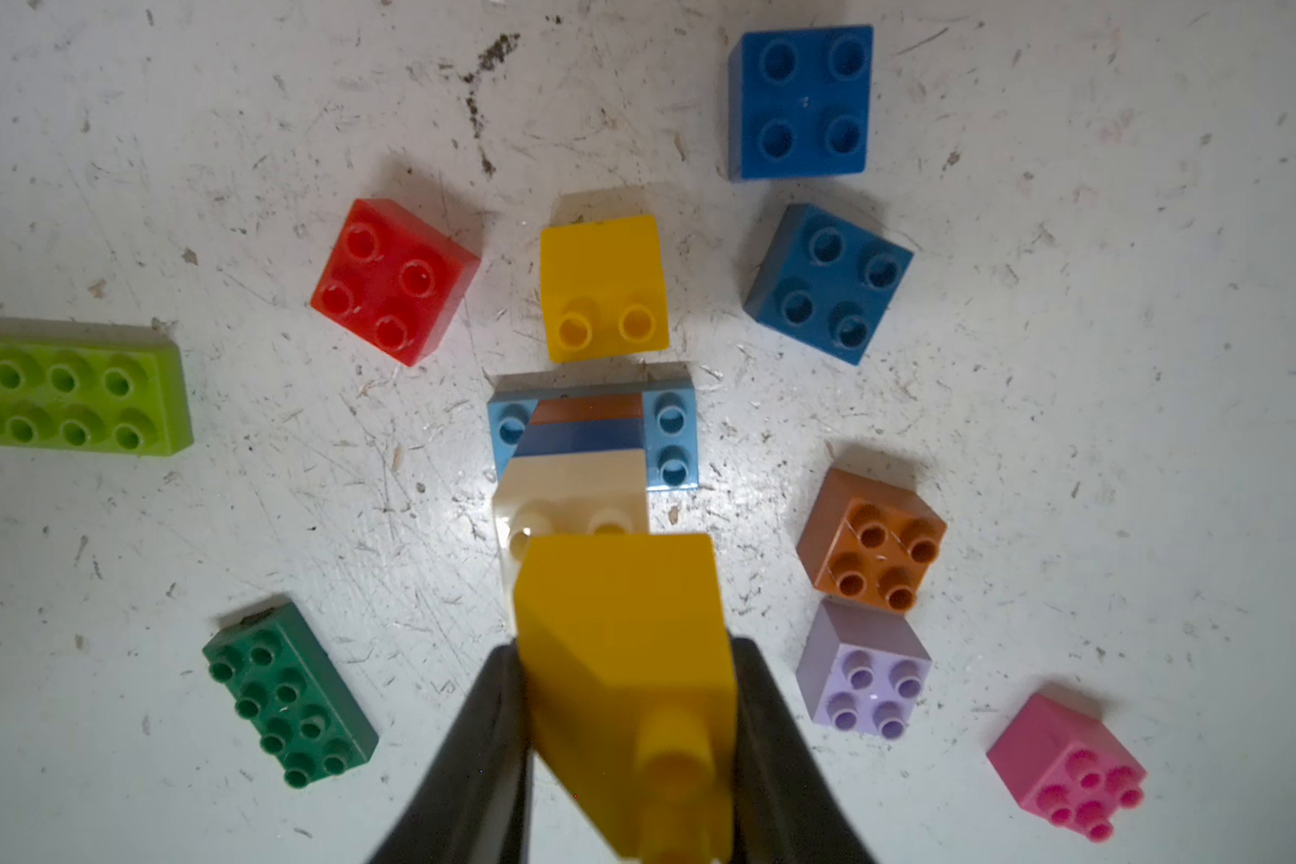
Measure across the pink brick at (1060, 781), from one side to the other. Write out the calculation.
Physical size ≈ 3.8 cm
Opposite edges: (1035, 813), (1104, 727)
Size in the image = √((1104 - 1035)² + (813 - 727)²) = 110 px
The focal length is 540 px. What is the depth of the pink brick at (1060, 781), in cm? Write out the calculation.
Depth = focal length · physical size / size in the image = 540 · 3.8 / 110 = 18.7 cm
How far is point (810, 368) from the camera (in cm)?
17.5
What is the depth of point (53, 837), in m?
0.21
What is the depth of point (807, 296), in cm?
14.5
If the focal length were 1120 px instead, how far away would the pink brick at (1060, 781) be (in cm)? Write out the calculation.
Depth = focal length · physical size / size in the image = 1120 · 3.8 / 110 = 38.7 cm
